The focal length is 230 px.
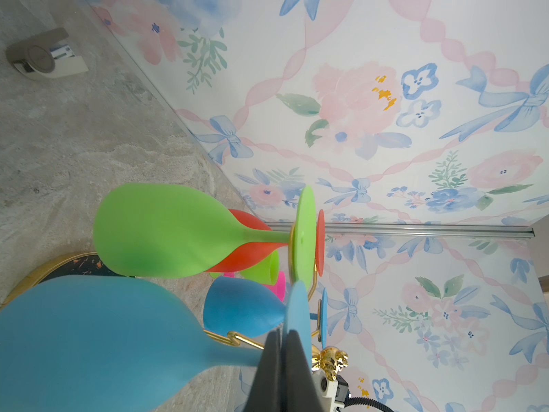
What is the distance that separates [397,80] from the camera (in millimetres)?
388

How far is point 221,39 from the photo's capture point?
364 millimetres

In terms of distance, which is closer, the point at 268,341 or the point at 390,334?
the point at 268,341

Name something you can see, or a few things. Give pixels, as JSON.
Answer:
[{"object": "light blue wine glass", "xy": [82, 342]}]

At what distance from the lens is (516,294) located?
27.56 inches

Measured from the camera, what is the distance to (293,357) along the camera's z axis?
0.075 m

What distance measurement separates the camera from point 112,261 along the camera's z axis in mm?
197

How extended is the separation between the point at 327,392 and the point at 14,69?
1.925 feet

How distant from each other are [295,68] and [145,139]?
0.280 meters

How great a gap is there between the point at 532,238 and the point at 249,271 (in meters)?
0.946

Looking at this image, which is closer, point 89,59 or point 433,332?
point 89,59

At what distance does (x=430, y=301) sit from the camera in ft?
2.480

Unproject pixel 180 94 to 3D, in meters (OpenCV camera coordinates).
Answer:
(-0.183, -0.203, 0.463)

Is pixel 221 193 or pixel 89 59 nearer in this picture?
pixel 89 59

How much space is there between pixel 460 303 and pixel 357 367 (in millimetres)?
395

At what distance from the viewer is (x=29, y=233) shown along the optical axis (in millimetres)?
260

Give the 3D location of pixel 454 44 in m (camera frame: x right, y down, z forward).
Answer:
(0.262, -0.218, 0.331)

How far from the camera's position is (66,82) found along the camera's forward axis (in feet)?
0.974
